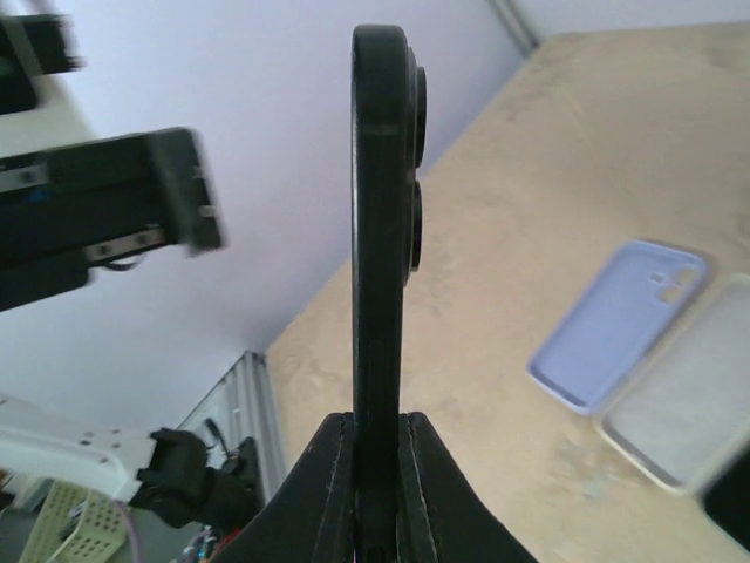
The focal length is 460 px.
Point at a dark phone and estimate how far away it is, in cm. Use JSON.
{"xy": [19, 96], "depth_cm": 20.2}
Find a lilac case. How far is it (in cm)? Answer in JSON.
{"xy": [647, 282], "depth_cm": 36.9}
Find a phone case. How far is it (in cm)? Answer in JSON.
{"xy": [677, 421], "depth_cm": 30.0}
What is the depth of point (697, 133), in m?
0.42
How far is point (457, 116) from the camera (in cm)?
77.7
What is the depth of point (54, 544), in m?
0.84
